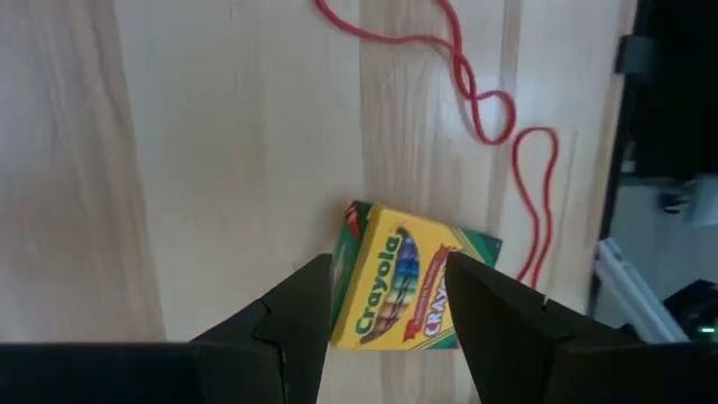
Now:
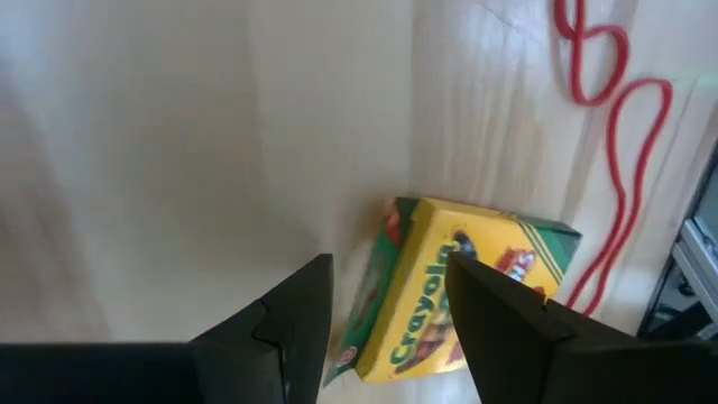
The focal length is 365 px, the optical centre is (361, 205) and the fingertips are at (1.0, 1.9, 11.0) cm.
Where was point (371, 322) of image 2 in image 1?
[341, 298]
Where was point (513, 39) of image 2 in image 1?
[429, 100]
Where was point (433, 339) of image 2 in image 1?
[389, 316]
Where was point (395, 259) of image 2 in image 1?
[357, 250]
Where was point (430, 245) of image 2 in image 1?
[379, 236]
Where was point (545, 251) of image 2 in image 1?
[473, 250]
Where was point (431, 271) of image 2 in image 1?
[381, 256]
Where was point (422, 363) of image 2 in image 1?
[383, 336]
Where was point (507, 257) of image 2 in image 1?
[442, 251]
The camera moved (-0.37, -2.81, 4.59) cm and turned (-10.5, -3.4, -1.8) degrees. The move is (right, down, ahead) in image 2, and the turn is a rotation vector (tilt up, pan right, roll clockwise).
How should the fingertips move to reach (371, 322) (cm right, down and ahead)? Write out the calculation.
In image 1: (341, 298)
Lens distortion: small
Without the rotation = (341, 298) rotated by (10.5, 3.4, 1.8) degrees = (361, 229)
Shift in y = 229 - 322 = -93 px
Pixels from centre = 229 - 205 = 24 px
Depth = (focal length * move down - pixels from centre * move ahead) / shift = (365 * (-2.81) - 24 * 4.59) / (-93) = (-1025.65 - 110.16) / (-93) = -1135.81 / (-93) = 12.2 cm
Right of the camera = (x - centre x) * depth / focal length = (371 - 361) * 12.2 / 365 = 0.3 cm
Down from the camera = (y - centre y) * depth / focal length = (322 - 205) * 12.2 / 365 = 3.9 cm
Offset = (right, down, depth) - fingertips = (0.3, 3.9, 12.2) - (1.0, 1.9, 11.0) = (-0.7, 2.0, 1.2) cm
If I closed now, would that point be between the fingertips? no
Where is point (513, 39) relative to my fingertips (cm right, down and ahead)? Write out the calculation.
In image 1: (429, 100)
Lens distortion: small
Without the rotation = (429, 100) rotated by (10.5, 3.4, 1.8) degrees = (462, 23)
Shift in x = 462 - 513 = -51 px
Pixels from centre = 462 - 361 = 101 px
Depth = (focal length * move right - pixels from centre * move ahead) / shift = (365 * (-0.37) - 101 * 4.59) / (-51) = (-135.05 - 463.59) / (-51) = -598.64 / (-51) = 11.7 cm
Right of the camera = (x - centre x) * depth / focal length = (513 - 361) * 11.7 / 365 = 4.9 cm
Down from the camera = (y - centre y) * depth / focal length = (39 - 205) * 11.7 / 365 = -5.3 cm
Offset = (right, down, depth) - fingertips = (4.9, -5.3, 11.7) - (1.0, 1.9, 11.0) = (3.9, -7.2, 0.7) cm
If I closed now, would that point be between the fingertips? no
